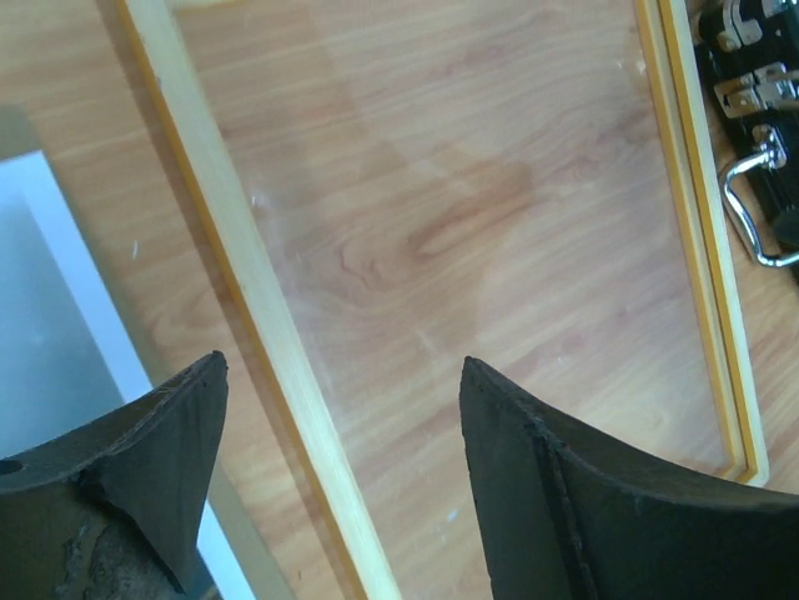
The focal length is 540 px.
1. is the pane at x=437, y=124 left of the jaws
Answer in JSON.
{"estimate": false}
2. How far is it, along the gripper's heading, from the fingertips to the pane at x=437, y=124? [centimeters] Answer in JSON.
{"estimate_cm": 17.1}
